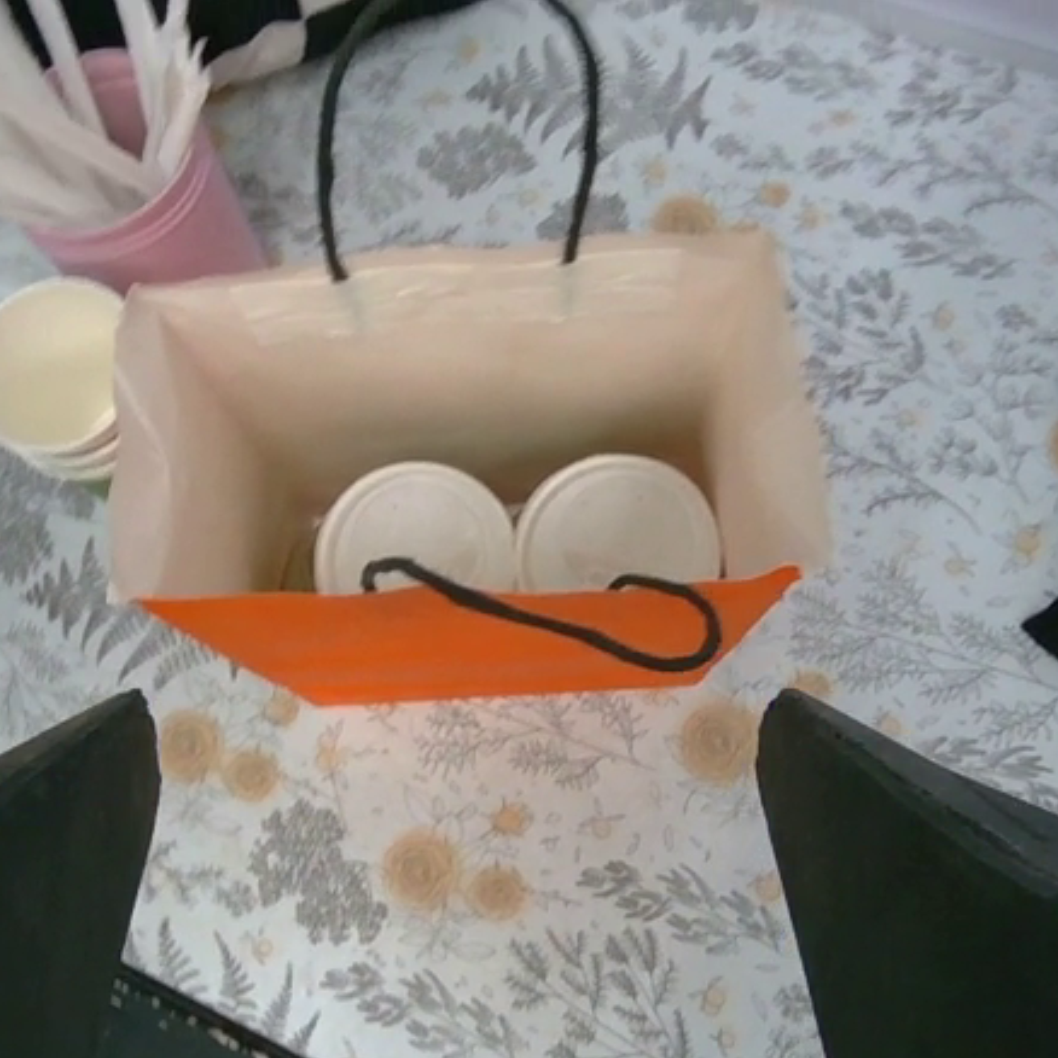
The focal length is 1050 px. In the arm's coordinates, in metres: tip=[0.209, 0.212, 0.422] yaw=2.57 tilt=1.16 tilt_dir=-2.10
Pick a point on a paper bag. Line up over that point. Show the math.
Paper bag: pixel (498, 363)
Where the gripper would land: (545, 843)
Gap right in the picture ≈ -0.008 m
Gap up in the picture ≈ 0.179 m
Picture right, in the arm's axes = (cos(yaw), sin(yaw)) = (cos(2.57), sin(2.57)) = (-0.841, 0.541)
Picture up, in the arm's axes = (-sin(yaw), cos(yaw)) = (-0.541, -0.841)
Move = gap right * picture right + gap up * picture up = -0.008 * (-0.841, 0.541) + 0.179 * (-0.541, -0.841) = (-0.090, -0.155) m
Goal = tip + move = (0.209, 0.212) + (-0.090, -0.155) = (0.119, 0.057) m
Length of the move = sqrt((-0.090)^2 + (-0.155)^2) = 0.179 m
Lined up already (within 0.02 m)? 0.179 >= 0.02, so no
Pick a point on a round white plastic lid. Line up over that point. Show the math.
Round white plastic lid: pixel (419, 513)
Where the gripper would land: (545, 843)
Gap right in the picture ≈ -0.045 m
Gap up in the picture ≈ 0.131 m
Picture right, in the arm's axes = (cos(yaw), sin(yaw)) = (cos(2.57), sin(2.57)) = (-0.841, 0.541)
Picture up, in the arm's axes = (-sin(yaw), cos(yaw)) = (-0.541, -0.841)
Move = gap right * picture right + gap up * picture up = -0.045 * (-0.841, 0.541) + 0.131 * (-0.541, -0.841) = (-0.033, -0.135) m
Goal = tip + move = (0.209, 0.212) + (-0.033, -0.135) = (0.176, 0.077) m
Length of the move = sqrt((-0.033)^2 + (-0.135)^2) = 0.139 m
Lined up already (within 0.02 m)? 0.139 >= 0.02, so no
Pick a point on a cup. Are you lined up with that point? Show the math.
Cup: pixel (184, 237)
Where the gripper would land: (545, 843)
Gap right in the picture ≈ -0.167 m
Gap up in the picture ≈ 0.290 m
Picture right, in the arm's axes = (cos(yaw), sin(yaw)) = (cos(2.57), sin(2.57)) = (-0.841, 0.541)
Picture up, in the arm's axes = (-sin(yaw), cos(yaw)) = (-0.541, -0.841)
Move = gap right * picture right + gap up * picture up = -0.167 * (-0.841, 0.541) + 0.290 * (-0.541, -0.841) = (-0.016, -0.334) m
Goal = tip + move = (0.209, 0.212) + (-0.016, -0.334) = (0.193, -0.122) m
Length of the move = sqrt((-0.016)^2 + (-0.334)^2) = 0.334 m
Lined up (within 0.02 m)? 0.334 >= 0.02, so no
